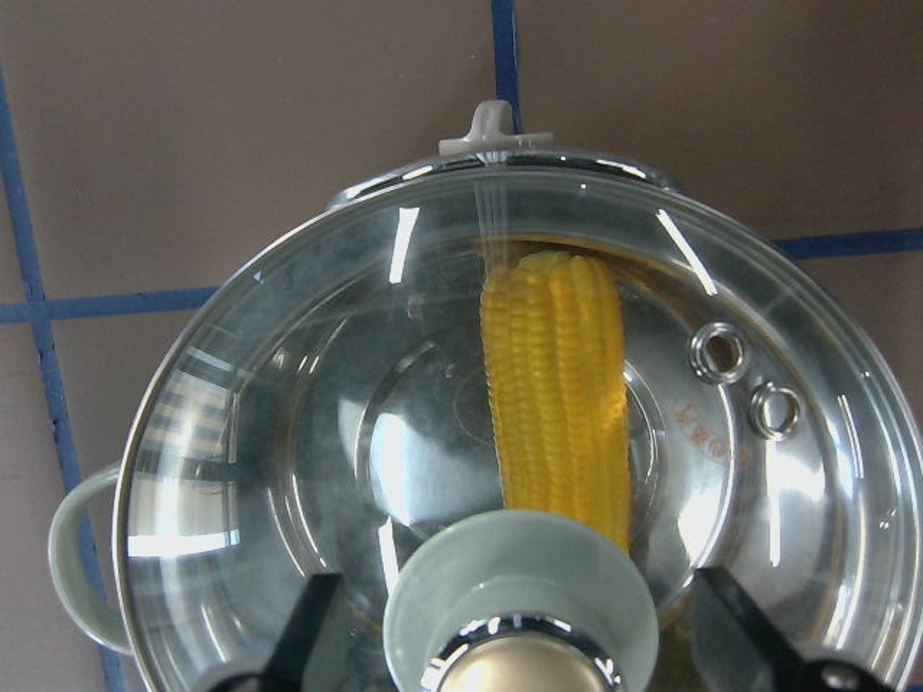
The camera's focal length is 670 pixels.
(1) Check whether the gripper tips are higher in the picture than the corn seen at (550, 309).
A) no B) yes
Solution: A
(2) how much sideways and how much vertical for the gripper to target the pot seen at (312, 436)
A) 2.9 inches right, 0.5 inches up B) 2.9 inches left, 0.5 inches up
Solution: B
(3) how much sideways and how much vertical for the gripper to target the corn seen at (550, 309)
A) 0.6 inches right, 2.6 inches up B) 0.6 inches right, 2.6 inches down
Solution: A
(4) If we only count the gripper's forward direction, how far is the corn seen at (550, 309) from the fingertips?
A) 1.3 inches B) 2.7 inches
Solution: B
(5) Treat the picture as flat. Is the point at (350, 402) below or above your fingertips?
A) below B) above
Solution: B
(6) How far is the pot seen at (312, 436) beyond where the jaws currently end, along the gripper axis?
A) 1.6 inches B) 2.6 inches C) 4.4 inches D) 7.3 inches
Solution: C
